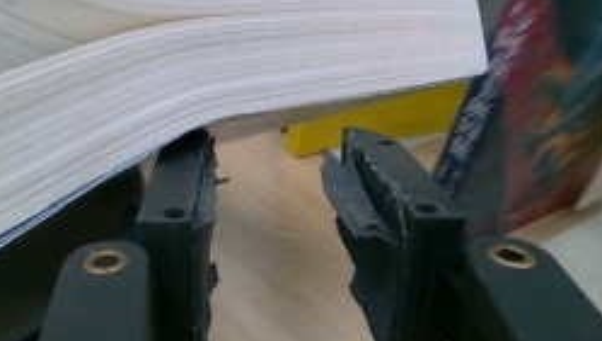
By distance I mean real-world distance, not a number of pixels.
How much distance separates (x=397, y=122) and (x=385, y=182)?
0.28 m

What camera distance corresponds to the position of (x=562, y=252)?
0.31 meters

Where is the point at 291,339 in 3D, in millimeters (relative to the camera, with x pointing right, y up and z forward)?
(-5, -77, 246)

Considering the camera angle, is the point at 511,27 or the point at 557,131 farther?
the point at 557,131

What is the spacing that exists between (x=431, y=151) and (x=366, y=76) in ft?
0.85

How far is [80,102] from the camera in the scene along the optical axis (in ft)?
0.27

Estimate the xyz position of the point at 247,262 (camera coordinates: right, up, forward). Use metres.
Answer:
(-0.028, -0.047, 0.276)

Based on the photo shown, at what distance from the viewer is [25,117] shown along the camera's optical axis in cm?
7.7

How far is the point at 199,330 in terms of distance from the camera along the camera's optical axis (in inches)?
3.00

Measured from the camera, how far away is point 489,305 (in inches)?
2.59

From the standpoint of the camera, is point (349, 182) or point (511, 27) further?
point (511, 27)

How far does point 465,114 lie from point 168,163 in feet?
0.52

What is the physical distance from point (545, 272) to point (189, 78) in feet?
0.20

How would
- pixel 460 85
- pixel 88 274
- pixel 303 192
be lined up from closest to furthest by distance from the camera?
pixel 88 274, pixel 303 192, pixel 460 85

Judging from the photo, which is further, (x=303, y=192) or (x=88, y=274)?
(x=303, y=192)

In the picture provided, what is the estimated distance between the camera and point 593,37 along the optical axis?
0.21 m

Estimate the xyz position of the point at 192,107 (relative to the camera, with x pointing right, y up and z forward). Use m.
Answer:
(-0.020, 0.012, 0.094)

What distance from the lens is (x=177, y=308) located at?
0.242 ft

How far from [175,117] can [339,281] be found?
0.20m

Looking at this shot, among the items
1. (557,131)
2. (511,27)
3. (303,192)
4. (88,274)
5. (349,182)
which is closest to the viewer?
(88,274)

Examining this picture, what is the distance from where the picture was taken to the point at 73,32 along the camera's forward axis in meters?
0.11

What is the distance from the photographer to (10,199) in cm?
9.5

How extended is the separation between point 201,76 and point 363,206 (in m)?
0.04
